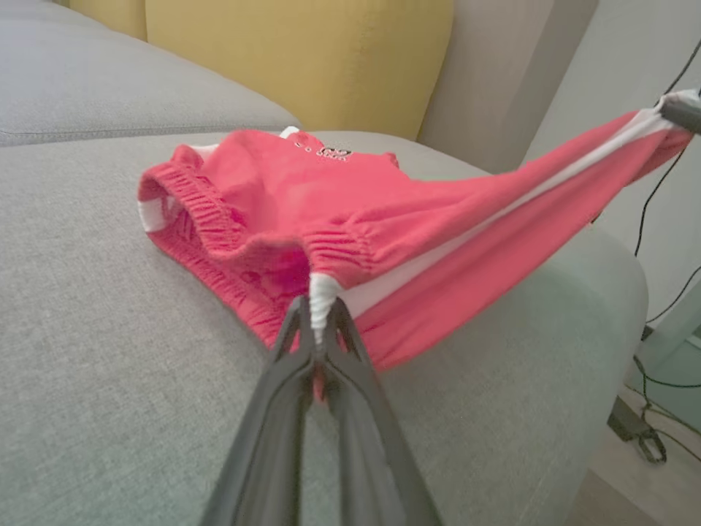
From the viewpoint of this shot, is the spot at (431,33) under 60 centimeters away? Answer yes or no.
no

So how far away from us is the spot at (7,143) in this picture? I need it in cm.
41.1 centimeters

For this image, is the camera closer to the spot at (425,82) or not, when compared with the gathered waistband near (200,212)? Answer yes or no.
no

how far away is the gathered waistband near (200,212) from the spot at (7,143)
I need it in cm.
45.8 centimeters

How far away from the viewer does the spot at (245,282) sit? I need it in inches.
7.0 inches

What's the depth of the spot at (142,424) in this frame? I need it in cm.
12.6 centimeters

